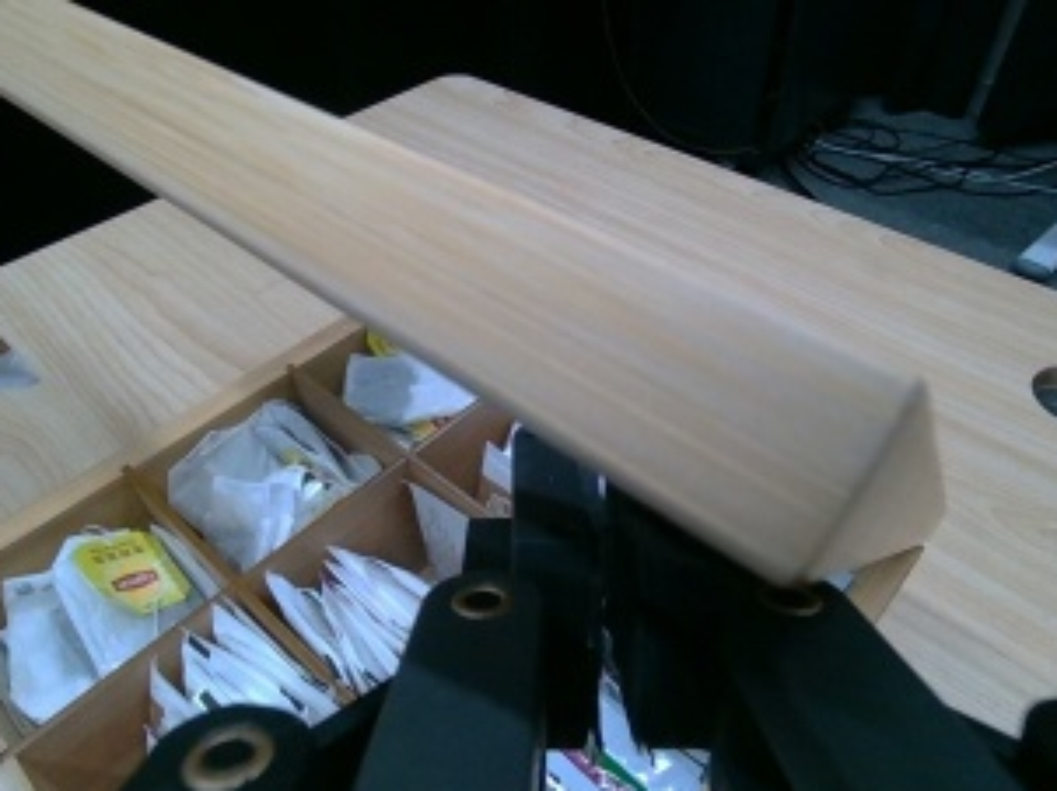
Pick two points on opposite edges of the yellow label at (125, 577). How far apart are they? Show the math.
Real size: about 2.3 cm
Edges: (103, 594), (161, 550)
Size in pixels = sqrt((161 - 103)^2 + (594 - 550)^2) = 73 px
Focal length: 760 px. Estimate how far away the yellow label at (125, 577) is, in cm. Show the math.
Distance = focal length * real size / size in pixels = 760 * 2.3 / 73 = 23.9 cm
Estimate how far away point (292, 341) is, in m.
0.422
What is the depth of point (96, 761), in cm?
21.1
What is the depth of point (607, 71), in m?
1.702
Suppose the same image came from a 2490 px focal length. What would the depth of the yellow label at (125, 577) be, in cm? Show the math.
Distance = focal length * real size / size in pixels = 2490 * 2.3 / 73 = 78.5 cm
